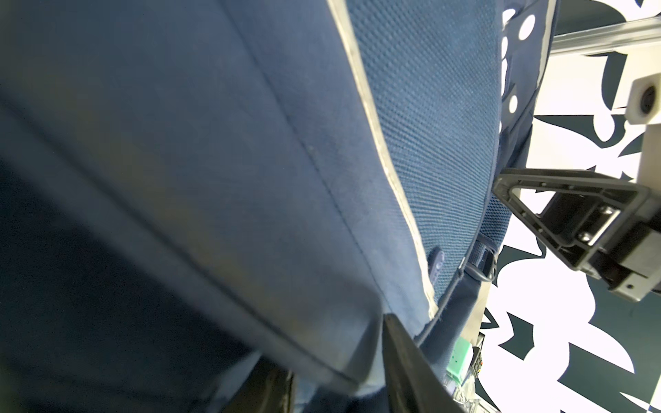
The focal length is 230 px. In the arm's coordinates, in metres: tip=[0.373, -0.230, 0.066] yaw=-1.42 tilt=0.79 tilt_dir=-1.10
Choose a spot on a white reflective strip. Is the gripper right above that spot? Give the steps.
White reflective strip: at (359, 75)
Where the gripper would land: (335, 332)
Error right in the image ≈ -0.005 m, ignoring height (the point only appears right of the landing spot because of the viewpoint)
Error up in the image ≈ 0.086 m
Image right, in the arm's axes = (cos(yaw), sin(yaw)) = (cos(-1.42), sin(-1.42)) = (0.150, -0.989)
Image up, in the arm's axes = (-sin(yaw), cos(yaw)) = (0.989, 0.150)
Move = error right × image right + error up × image up = -0.005 × (0.150, -0.989) + 0.086 × (0.989, 0.150) = (0.084, 0.018) m
New position = tip + move = (0.373, -0.230) + (0.084, 0.018) = (0.457, -0.212) m
Length of the move = √(0.084² + 0.018²) = 0.086 m
Lined up (within 0.02 m)? 0.086 ≥ 0.02, so no
